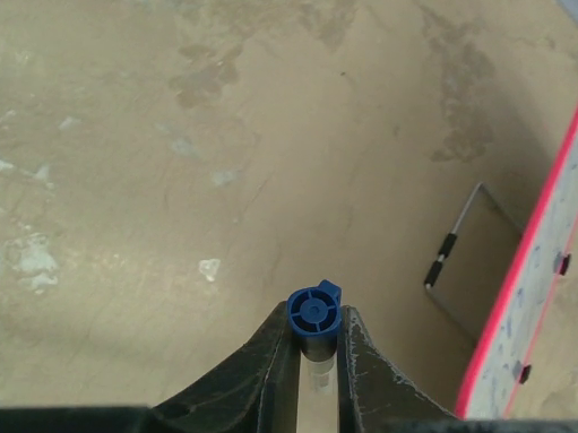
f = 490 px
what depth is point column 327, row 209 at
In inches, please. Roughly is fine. approximately 17 inches
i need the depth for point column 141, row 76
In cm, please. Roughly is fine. approximately 36 centimetres
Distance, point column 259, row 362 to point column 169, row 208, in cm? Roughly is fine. approximately 28 centimetres
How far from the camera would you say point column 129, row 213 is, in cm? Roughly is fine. approximately 34 centimetres
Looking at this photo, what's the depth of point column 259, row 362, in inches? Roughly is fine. approximately 4 inches
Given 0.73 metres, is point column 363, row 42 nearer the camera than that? yes
